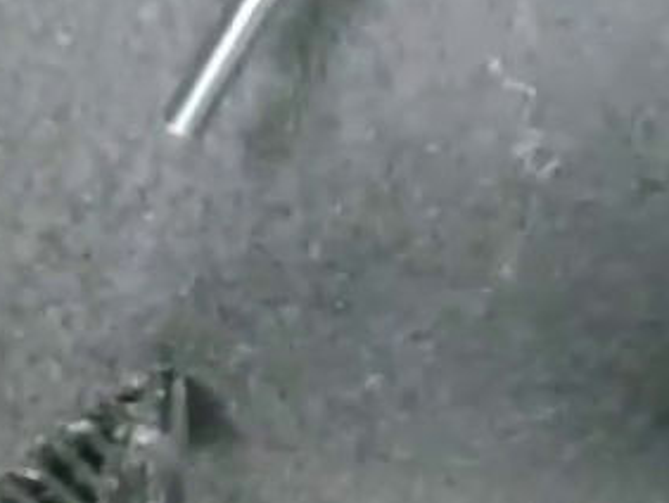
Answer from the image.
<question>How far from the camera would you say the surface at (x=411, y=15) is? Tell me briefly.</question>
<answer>It's about 10.0 centimeters away.</answer>
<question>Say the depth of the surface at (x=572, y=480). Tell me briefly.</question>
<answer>The camera is 12.1 centimeters from the surface at (x=572, y=480).</answer>
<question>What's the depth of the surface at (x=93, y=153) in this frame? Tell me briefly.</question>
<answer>That's 10.6 centimeters.</answer>
